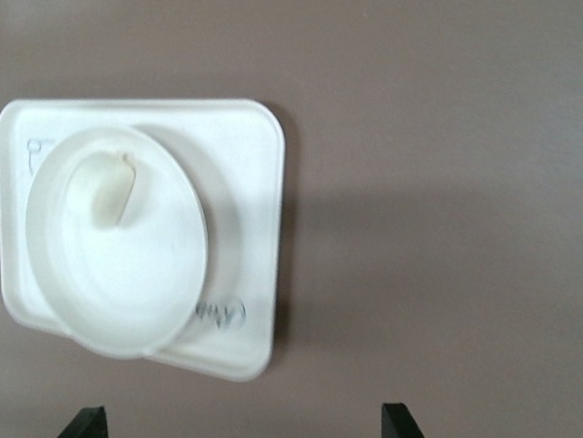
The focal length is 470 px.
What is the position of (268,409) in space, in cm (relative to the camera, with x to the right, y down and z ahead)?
(-1.9, 15.7, 37.4)

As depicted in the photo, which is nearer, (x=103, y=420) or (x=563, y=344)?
(x=103, y=420)

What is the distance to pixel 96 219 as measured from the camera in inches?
14.61

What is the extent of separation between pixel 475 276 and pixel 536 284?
0.120ft

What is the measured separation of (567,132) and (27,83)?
451 millimetres

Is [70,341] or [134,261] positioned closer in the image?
[134,261]

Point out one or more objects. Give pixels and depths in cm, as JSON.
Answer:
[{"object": "tray", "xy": [243, 170], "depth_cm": 35.9}, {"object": "plate", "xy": [130, 279], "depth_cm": 40.9}, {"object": "bun", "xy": [107, 188], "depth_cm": 36.9}]

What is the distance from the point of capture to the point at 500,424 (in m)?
0.31

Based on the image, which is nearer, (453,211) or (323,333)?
(453,211)

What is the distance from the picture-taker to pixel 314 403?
35.9 centimetres

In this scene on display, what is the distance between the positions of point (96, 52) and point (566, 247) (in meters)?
0.40

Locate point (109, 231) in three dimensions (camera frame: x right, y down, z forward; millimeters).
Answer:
(-163, 11, 412)

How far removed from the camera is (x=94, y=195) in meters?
0.36

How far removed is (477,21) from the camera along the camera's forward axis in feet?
0.98

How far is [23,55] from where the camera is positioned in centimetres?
43.7

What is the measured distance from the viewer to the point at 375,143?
1.075 feet

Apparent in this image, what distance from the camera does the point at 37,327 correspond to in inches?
17.99

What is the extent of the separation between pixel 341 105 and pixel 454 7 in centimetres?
9.2
